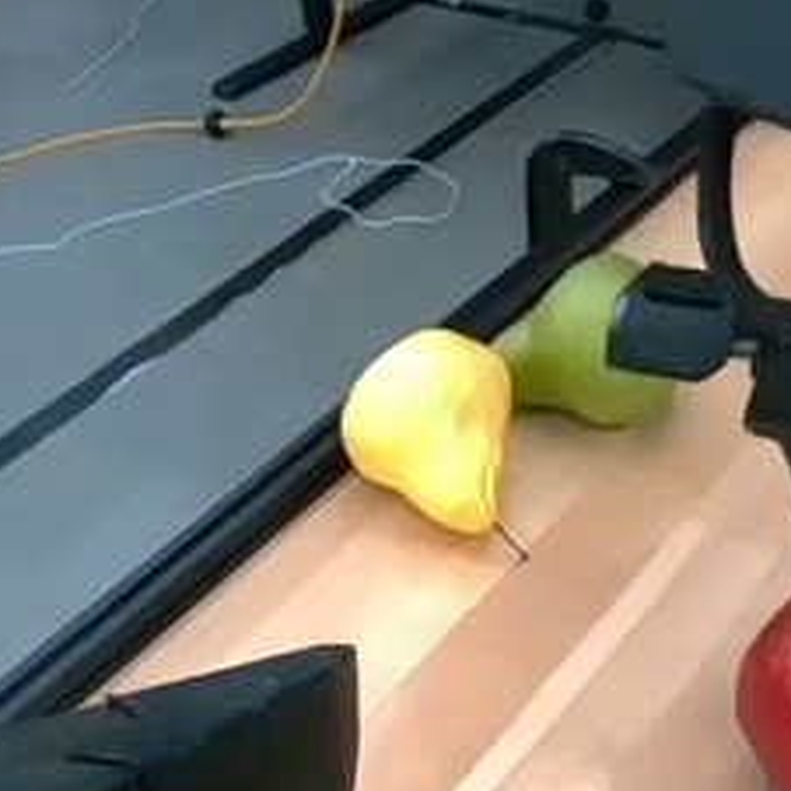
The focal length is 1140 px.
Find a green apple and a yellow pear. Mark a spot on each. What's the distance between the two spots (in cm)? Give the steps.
Green apple: at (579, 334), depth: about 55.9 cm
Yellow pear: at (428, 425), depth: about 50.7 cm
Difference in the image plane: about 8.7 cm
Depth difference = 55.9 - 50.7 = 5.2 cm
Distance = sqrt(difference in the image plane^2 + depth difference^2) = sqrt(8.7^2 + 5.2^2) = 10.1 cm
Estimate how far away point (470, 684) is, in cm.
48.4
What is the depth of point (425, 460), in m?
0.506
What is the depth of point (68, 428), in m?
2.064
